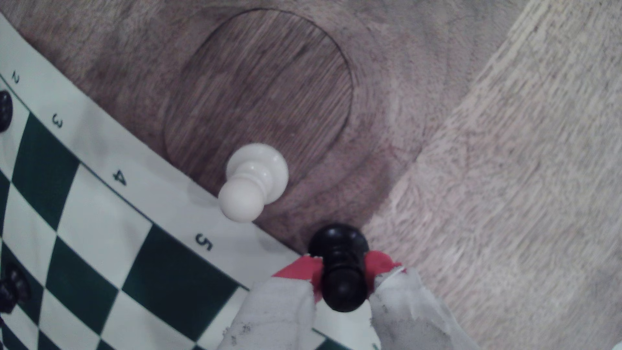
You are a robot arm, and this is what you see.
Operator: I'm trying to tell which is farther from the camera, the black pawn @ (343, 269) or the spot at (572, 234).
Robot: spot at (572, 234)
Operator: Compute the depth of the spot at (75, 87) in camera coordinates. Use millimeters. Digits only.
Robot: 112
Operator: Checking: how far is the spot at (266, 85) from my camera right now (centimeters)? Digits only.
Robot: 11.5
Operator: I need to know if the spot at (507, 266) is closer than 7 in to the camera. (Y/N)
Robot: Y.
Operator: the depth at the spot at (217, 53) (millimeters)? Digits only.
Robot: 112
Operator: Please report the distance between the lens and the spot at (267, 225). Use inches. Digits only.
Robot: 5.0
